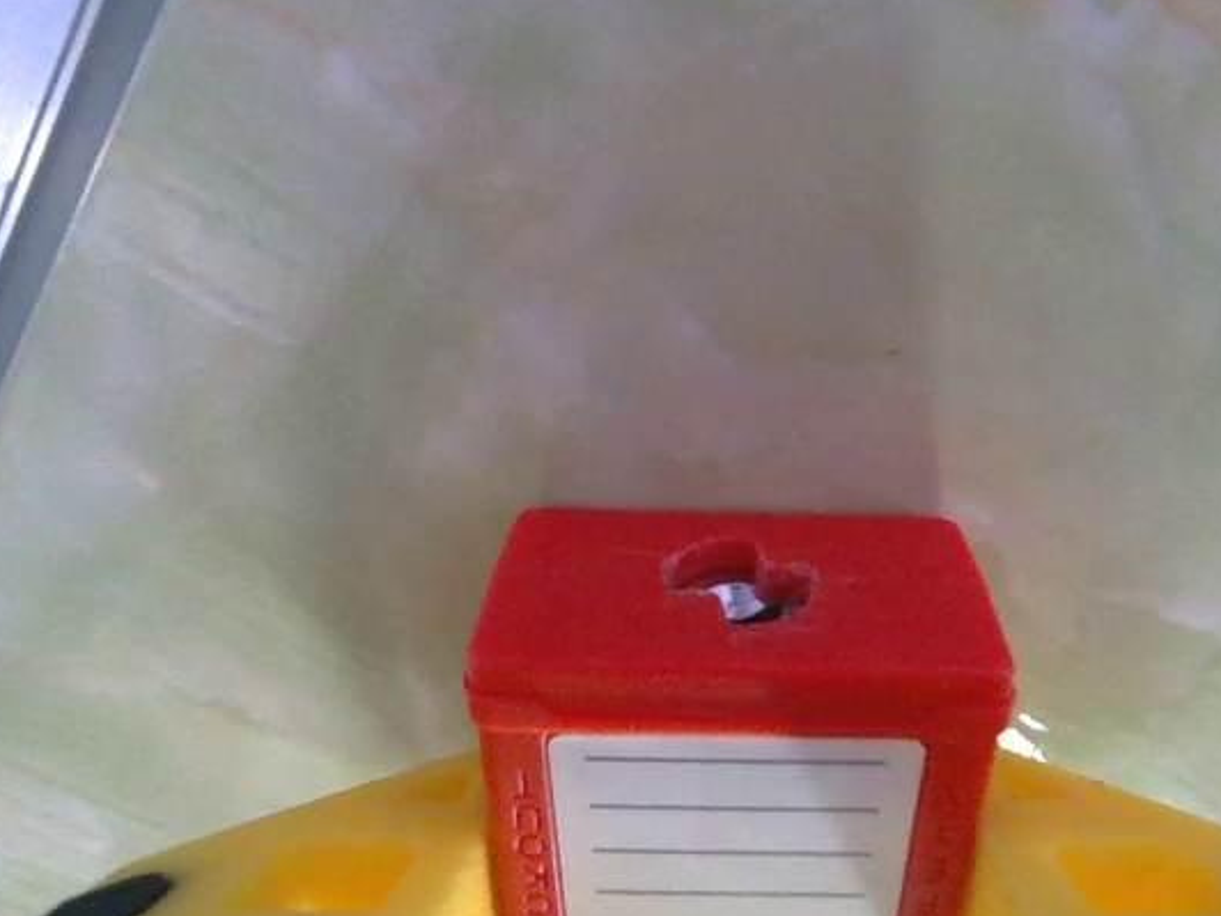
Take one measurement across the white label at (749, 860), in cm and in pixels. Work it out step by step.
Physical size ~ 2.7 cm
Endpoints: (556, 860), (907, 860)
Apparent size = 907 - 556 = 351 px
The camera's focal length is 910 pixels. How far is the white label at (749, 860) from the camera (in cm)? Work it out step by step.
Distance from the camera = focal length * physical size / apparent size = 910 * 2.7 / 351 = 7.0 cm
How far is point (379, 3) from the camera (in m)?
0.06
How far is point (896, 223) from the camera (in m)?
0.07
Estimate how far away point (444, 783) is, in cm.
7.9
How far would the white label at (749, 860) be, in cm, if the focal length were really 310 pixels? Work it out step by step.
Distance from the camera = focal length * physical size / apparent size = 310 * 2.7 / 351 = 2.4 cm
